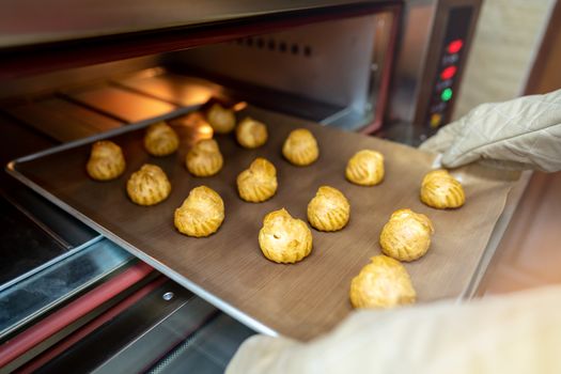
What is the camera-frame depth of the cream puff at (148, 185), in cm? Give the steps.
Edge pixels: (125, 184), (171, 185)
Physical span parallel to the image plane ~ 4.8 cm
Apparent span = sqrt((171 - 125)**2 + (185 - 184)**2) = 46 px
Focal length ~ 460 px
Depth = focal length * physical span / apparent span = 460 * 4.8 / 46 = 48.0 cm
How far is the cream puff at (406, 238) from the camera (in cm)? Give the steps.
Edge pixels: (379, 235), (432, 235)
Physical span parallel to the image plane ~ 4.9 cm
Apparent span = 432 - 379 = 53 px
Depth = focal length * physical span / apparent span = 460 * 4.9 / 53 = 42.5 cm
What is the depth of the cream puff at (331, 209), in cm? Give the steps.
Edge pixels: (328, 185), (328, 232)
Physical span parallel to the image plane ~ 4.7 cm
Apparent span = 232 - 185 = 47 px
Depth = focal length * physical span / apparent span = 460 * 4.7 / 47 = 46.0 cm
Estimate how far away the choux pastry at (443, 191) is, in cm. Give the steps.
Edge pixels: (419, 191), (465, 191)
Physical span parallel to the image plane ~ 4.8 cm
Apparent span = 465 - 419 = 46 px
Depth = focal length * physical span / apparent span = 460 * 4.8 / 46 = 48.0 cm
